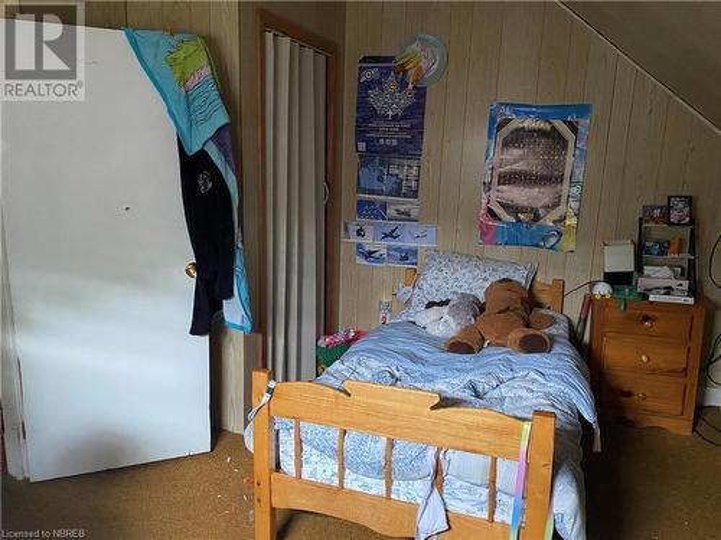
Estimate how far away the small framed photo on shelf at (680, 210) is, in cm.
289.8
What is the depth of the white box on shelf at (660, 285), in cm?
282.0
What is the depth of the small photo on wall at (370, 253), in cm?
346.5
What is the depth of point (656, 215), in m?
2.959
